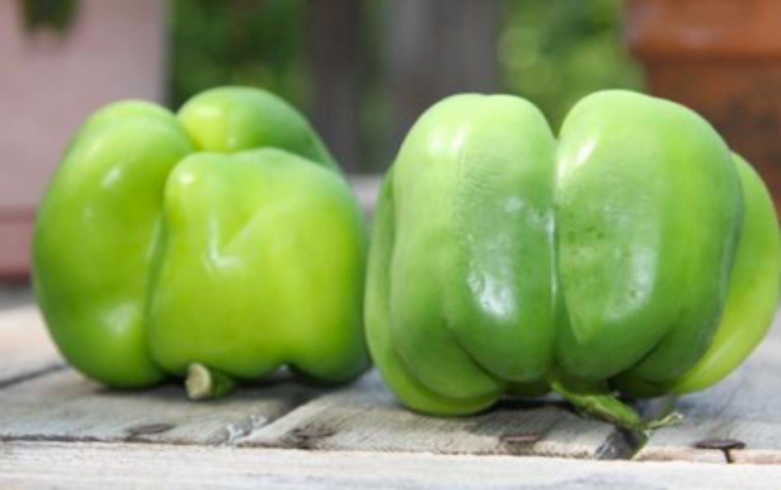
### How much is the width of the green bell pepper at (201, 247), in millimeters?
84 mm

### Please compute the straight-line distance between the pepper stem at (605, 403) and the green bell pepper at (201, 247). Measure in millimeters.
117 mm

